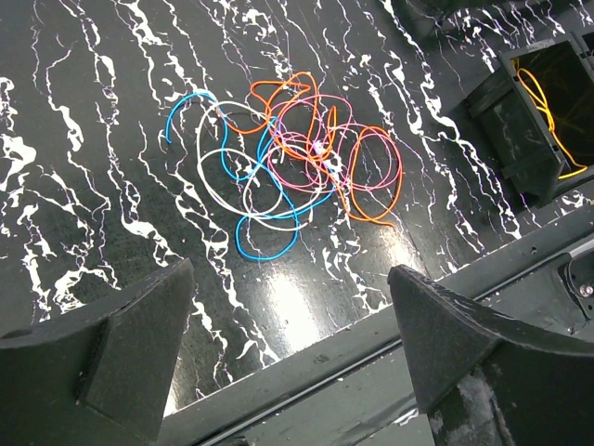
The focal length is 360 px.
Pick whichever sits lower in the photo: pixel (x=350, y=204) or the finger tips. the finger tips
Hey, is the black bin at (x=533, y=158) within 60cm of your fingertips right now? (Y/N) Y
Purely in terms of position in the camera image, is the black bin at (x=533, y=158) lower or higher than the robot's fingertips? higher
